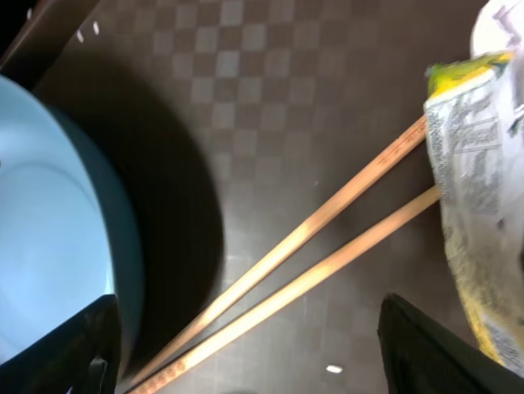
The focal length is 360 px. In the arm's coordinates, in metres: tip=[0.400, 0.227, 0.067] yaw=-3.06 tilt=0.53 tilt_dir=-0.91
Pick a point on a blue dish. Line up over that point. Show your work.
Blue dish: pixel (24, 247)
Where the gripper would land: (303, 271)
Gap right in the picture ≈ -0.169 m
Gap up in the picture ≈ 0.002 m
Picture right, in the arm's axes = (cos(yaw), sin(yaw)) = (cos(-3.06), sin(-3.06)) = (-0.997, -0.082)
Picture up, in the arm's axes = (-sin(yaw), cos(yaw)) = (0.082, -0.997)
Move = gap right × picture right + gap up × picture up = -0.169 × (-0.997, -0.082) + 0.002 × (0.082, -0.997) = (0.169, 0.012) m
New position = tip + move = (0.400, 0.227) + (0.169, 0.012) = (0.569, 0.239) m
Length of the move = √(0.169² + 0.012²) = 0.169 m
Lined up before the move (within 0.02 m)? 0.169 ≥ 0.02, so no
